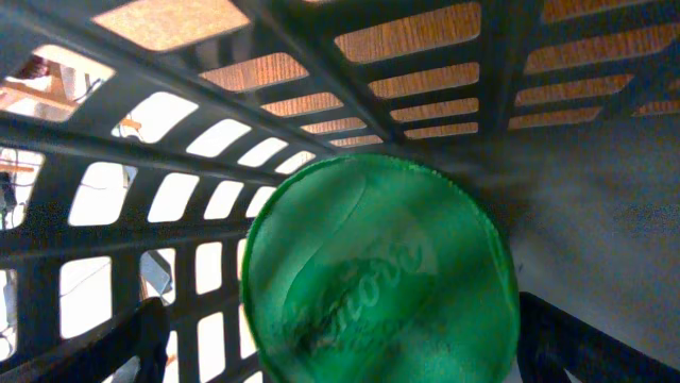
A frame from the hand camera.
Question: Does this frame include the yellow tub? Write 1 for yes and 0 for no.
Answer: 0

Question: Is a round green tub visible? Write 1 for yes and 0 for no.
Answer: 1

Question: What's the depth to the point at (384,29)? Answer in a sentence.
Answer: The point at (384,29) has a depth from the camera of 61 mm.

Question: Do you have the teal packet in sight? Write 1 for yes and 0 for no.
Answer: 0

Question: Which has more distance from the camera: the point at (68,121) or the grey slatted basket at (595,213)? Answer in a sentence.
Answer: Comparing the grey slatted basket at (595,213) with the point at (68,121), the object at greater depth is the grey slatted basket at (595,213).

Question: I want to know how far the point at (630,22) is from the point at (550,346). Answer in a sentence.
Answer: The real-world distance between the point at (630,22) and the point at (550,346) is approximately 67 mm.

